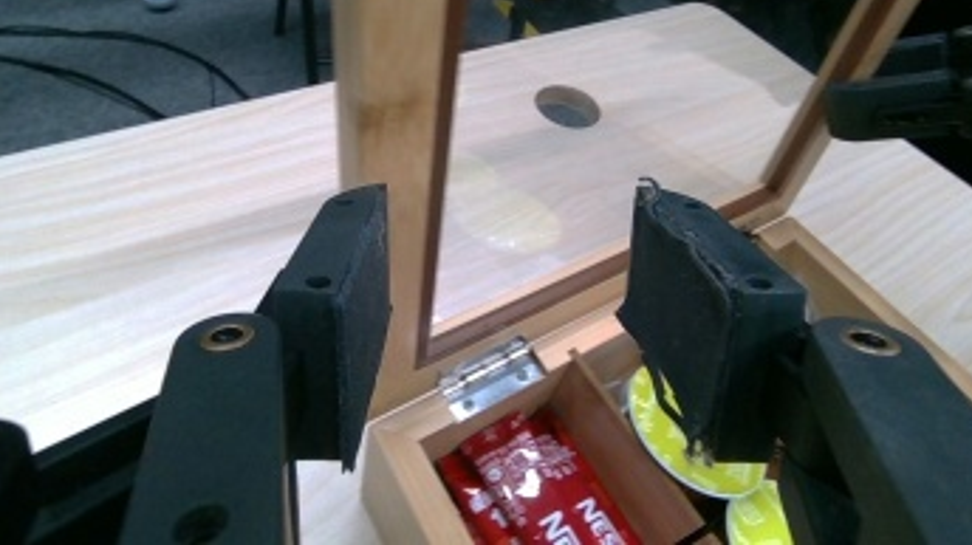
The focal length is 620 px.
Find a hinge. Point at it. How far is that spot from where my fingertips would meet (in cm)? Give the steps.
Where the fingertips would meet: at (512, 247), depth ≈ 11.4 cm
Hinge: at (493, 376), depth ≈ 21.8 cm
Forward = object depth − fingertip depth = 21.8 − 11.4 = 10.4 cm
Right of the fingertips ≈ 0.2 cm
Down from the fingertips ≈ 5.3 cm
Total distance = √(forward² + right² + down²) = √(10.4² + 0.2² + 5.3²) = 11.7 cm
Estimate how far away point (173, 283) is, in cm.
30.6
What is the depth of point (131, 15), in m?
1.462
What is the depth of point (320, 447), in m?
0.079
